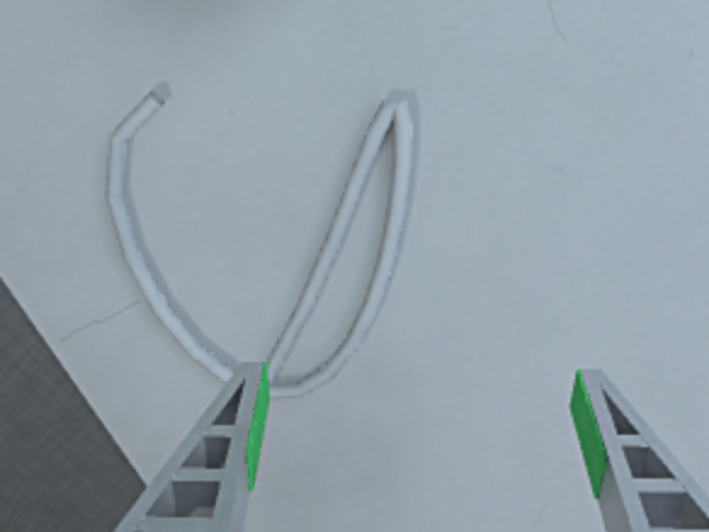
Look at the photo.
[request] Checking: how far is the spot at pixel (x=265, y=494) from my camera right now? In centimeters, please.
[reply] 27.7 cm from the camera.
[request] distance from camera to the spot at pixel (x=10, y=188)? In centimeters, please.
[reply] 25.1 cm.
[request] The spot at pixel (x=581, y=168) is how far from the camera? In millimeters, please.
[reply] It's roughly 213 mm from the lens.
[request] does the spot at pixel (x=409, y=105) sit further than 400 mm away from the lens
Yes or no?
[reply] no
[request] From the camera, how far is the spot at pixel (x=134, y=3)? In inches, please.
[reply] Maybe 8.7 in.
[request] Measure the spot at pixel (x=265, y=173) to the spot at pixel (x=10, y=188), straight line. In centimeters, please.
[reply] About 8.2 cm apart.
